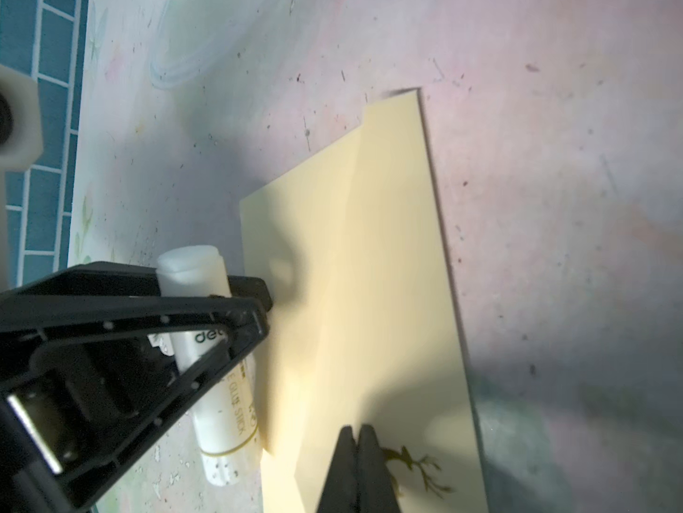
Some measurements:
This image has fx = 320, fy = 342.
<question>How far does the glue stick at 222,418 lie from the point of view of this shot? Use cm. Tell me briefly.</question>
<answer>Around 13.0 centimeters.</answer>
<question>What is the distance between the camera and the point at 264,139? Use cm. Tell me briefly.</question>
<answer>Depth: 16.5 centimeters.</answer>
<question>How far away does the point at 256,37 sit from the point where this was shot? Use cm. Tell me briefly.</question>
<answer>Close to 17.4 centimeters.</answer>
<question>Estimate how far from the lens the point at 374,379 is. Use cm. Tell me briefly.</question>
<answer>11.1 centimeters.</answer>
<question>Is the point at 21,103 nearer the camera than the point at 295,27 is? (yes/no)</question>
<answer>Yes.</answer>
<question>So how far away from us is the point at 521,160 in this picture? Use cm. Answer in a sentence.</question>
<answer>Its depth is about 8.4 centimeters.</answer>
